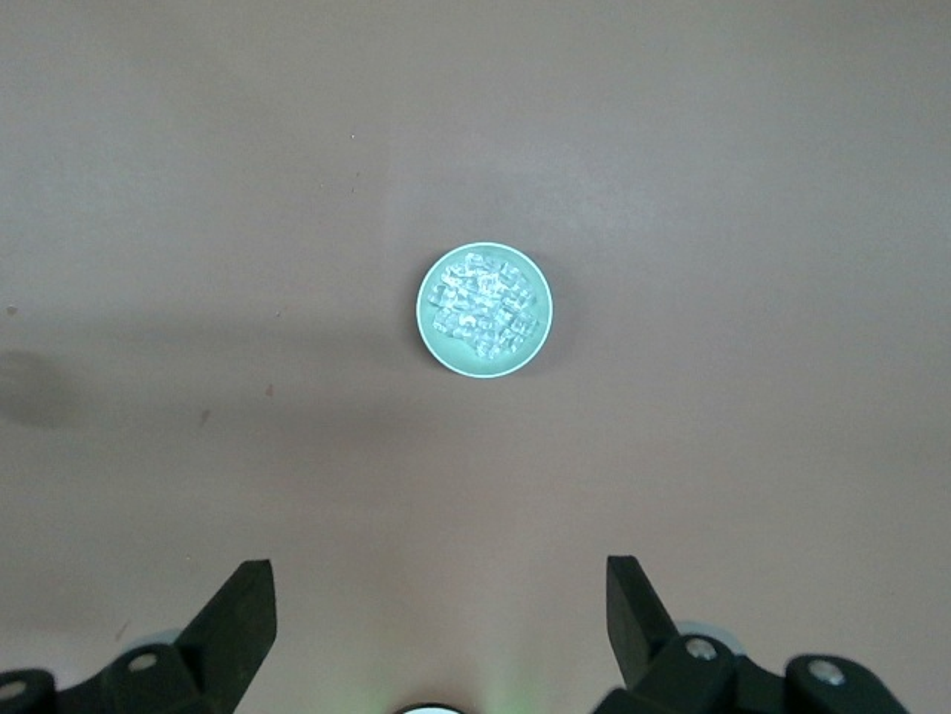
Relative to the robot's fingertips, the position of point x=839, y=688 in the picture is lower.
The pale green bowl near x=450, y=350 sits 43.6 cm from the gripper's fingertips.
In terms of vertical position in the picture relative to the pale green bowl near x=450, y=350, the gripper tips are further down.
